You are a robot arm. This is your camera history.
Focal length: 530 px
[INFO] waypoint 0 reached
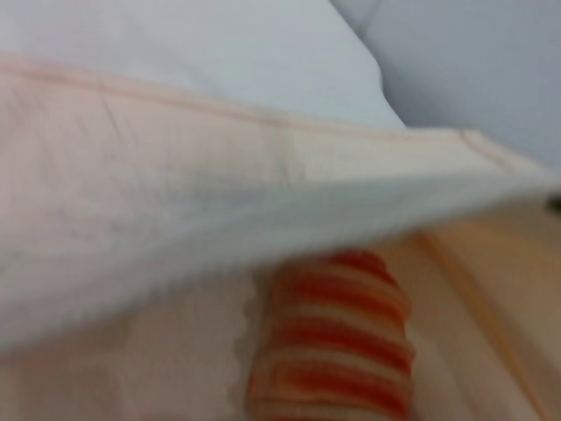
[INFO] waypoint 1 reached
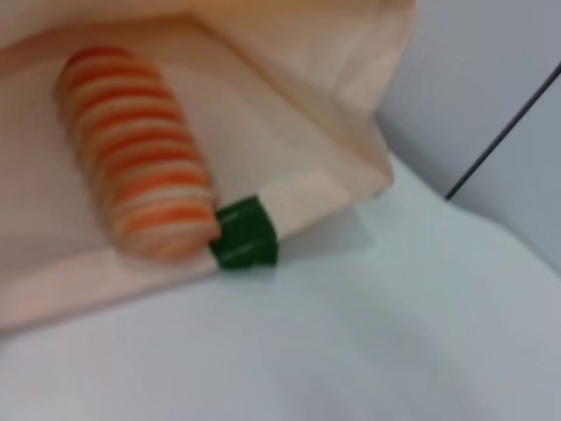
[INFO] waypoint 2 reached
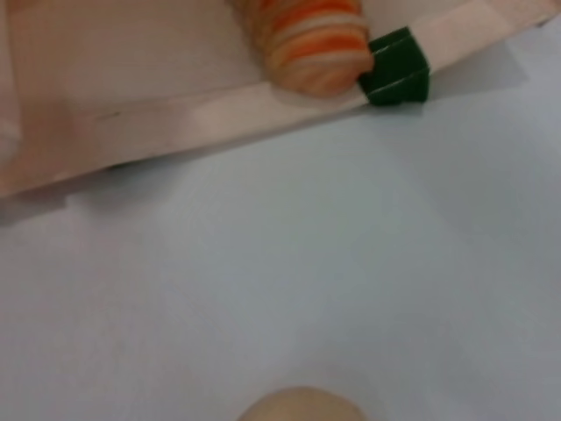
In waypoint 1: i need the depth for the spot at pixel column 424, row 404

28 cm or so.

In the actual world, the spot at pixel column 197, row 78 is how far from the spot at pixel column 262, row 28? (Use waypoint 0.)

It's about 10 cm.

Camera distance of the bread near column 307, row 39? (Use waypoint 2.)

I'd say 27 cm.

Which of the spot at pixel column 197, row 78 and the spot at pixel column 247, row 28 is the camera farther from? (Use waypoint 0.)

My answer is the spot at pixel column 247, row 28.

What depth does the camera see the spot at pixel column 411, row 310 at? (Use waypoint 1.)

Approximately 32 cm.

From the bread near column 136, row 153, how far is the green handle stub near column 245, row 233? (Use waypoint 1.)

Roughly 7 cm in a straight line.

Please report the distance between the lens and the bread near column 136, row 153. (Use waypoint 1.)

It's about 29 cm away.

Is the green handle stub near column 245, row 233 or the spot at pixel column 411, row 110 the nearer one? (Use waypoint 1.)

The nearer one is the green handle stub near column 245, row 233.

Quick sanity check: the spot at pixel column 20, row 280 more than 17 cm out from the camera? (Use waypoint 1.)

yep

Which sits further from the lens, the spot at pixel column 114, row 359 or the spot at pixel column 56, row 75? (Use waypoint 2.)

The spot at pixel column 56, row 75 is the more distant one.

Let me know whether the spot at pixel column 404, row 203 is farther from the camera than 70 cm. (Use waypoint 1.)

nope

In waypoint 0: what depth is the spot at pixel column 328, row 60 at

The camera is 43 cm from the spot at pixel column 328, row 60.

